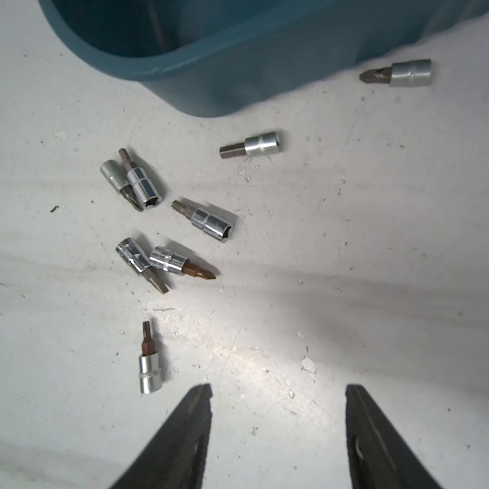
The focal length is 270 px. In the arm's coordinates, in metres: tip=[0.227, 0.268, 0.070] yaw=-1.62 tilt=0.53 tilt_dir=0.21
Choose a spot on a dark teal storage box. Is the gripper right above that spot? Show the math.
Dark teal storage box: pixel (215, 55)
Going straight down, the gripper lands at: (295, 347)
Error right in the image ≈ -0.021 m
Error up in the image ≈ 0.111 m
Image right, in the arm's axes = (cos(yaw), sin(yaw)) = (cos(-1.62), sin(-1.62)) = (-0.049, -0.999)
Image up, in the arm's axes = (-sin(yaw), cos(yaw)) = (0.999, -0.049)
Move = error right × image right + error up × image up = -0.021 × (-0.049, -0.999) + 0.111 × (0.999, -0.049) = (0.112, 0.016) m
Goal = tip + move = (0.227, 0.268) + (0.112, 0.016) = (0.339, 0.284) m
Distance to move = √(0.112² + 0.016²) = 0.113 m
Lined up (within 0.02 m)? 0.113 ≥ 0.02, so no
